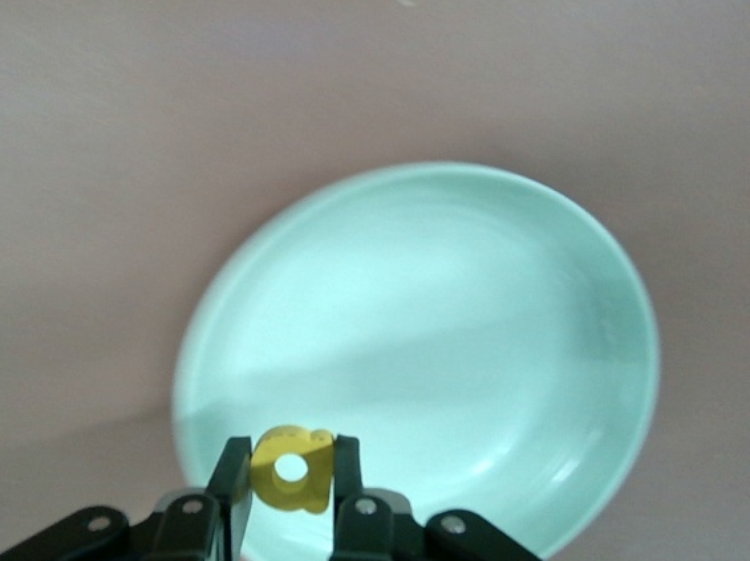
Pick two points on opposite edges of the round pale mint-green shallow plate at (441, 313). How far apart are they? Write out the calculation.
Physical size ≈ 19.7 cm
Opposite edges: (204, 296), (656, 391)
Size in pixels = √((656 − 204)² + (391 − 296)²) = 462 px
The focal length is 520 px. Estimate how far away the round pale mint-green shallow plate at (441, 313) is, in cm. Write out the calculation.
Distance from the camera = focal length × physical size ÷ size in pixels = 520 × 19.7 ÷ 462 = 22.2 cm
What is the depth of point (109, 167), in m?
0.195
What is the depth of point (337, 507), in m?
0.123
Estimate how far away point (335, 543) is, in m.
0.106
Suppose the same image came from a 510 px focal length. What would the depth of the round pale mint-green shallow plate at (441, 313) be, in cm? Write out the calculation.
Distance from the camera = focal length × physical size ÷ size in pixels = 510 × 19.7 ÷ 462 = 21.7 cm
